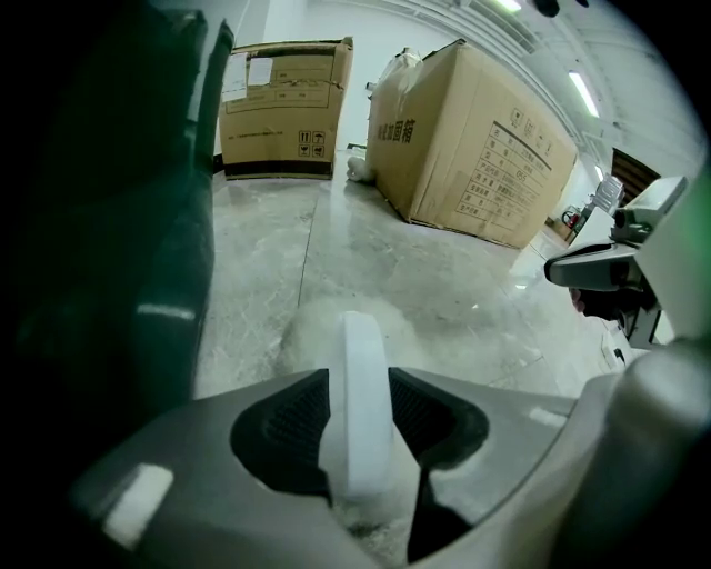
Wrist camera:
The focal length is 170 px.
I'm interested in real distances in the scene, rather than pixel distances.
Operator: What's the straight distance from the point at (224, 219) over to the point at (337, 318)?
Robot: 34.8 cm
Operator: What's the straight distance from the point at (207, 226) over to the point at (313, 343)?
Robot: 19.2 cm
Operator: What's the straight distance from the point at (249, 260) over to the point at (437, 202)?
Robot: 41.2 cm
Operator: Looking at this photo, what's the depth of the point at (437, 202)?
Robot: 35.8 cm
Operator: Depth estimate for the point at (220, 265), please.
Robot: 21.3 cm
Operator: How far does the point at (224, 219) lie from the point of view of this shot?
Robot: 30.3 cm
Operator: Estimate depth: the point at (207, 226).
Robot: 15.8 cm
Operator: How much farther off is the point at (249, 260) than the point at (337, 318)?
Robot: 3.9 cm
